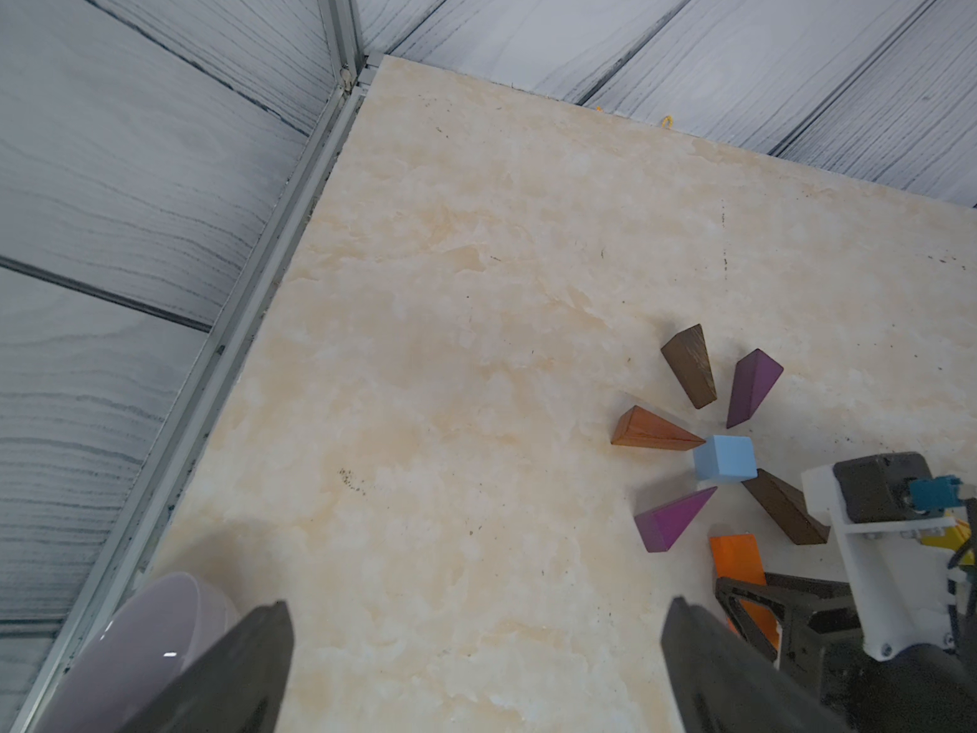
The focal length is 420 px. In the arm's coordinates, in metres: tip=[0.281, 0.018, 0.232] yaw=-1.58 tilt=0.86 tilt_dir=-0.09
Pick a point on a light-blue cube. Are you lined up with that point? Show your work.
Light-blue cube: at (723, 459)
Spot straight below the gripper: (440, 583)
Gap right in the image ≈ 0.212 m
Gap up in the image ≈ 0.080 m
Image right, in the arm's axes = (cos(yaw), sin(yaw)) = (cos(-1.58), sin(-1.58)) = (-0.009, -1.000)
Image up, in the arm's axes = (-sin(yaw), cos(yaw)) = (1.000, -0.009)
Move = gap right × image right + gap up × image up = 0.212 × (-0.009, -1.000) + 0.080 × (1.000, -0.009) = (0.078, -0.213) m
Goal = tip + move = (0.281, 0.018) + (0.078, -0.213) = (0.359, -0.195) m
Distance to move = √(0.078² + (-0.213)²) = 0.227 m
Lined up (within 0.02 m)? 0.227 ≥ 0.02, so no
